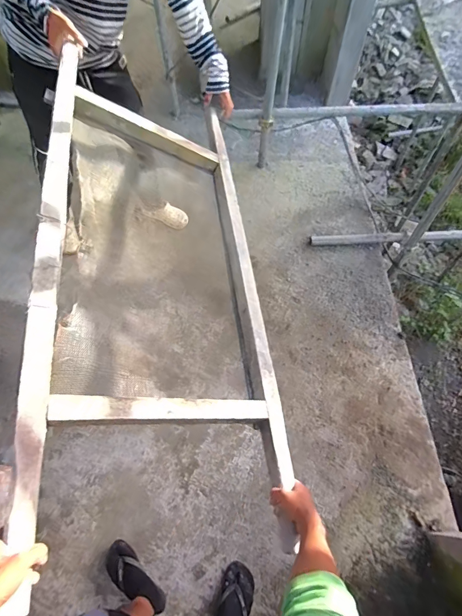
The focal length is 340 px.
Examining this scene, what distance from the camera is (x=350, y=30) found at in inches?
83.93

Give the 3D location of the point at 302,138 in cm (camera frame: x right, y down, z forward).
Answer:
(45.7, -107.8, 228.7)

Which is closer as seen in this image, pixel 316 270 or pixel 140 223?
pixel 140 223

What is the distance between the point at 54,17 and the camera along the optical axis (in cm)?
99.4

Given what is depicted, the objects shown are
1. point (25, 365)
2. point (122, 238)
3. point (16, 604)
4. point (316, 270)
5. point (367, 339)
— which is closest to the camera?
point (16, 604)

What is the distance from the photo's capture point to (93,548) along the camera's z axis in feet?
3.881

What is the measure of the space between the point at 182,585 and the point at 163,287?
122.5cm

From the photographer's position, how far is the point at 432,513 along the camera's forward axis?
1.247 meters

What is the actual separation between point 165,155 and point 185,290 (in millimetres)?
734

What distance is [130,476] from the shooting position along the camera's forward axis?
4.268 feet

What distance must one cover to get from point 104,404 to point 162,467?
2.730 ft

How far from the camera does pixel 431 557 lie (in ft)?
3.810

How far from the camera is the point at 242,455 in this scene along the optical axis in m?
1.330

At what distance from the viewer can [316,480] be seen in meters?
1.304

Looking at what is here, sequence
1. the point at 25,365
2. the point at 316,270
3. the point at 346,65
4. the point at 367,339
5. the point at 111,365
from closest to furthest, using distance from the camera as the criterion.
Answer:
1. the point at 25,365
2. the point at 111,365
3. the point at 367,339
4. the point at 316,270
5. the point at 346,65

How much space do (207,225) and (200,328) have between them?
0.618 meters

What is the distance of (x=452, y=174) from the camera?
143.5 cm

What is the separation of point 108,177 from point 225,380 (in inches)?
35.96

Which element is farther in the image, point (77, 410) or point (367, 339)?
point (367, 339)

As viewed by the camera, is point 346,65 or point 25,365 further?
point 346,65

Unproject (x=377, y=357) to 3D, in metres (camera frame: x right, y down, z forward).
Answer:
(0.672, 0.229, 1.567)

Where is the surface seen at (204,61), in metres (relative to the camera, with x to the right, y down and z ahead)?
(-0.092, -0.834, 1.229)

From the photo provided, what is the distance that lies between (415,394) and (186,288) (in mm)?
1161
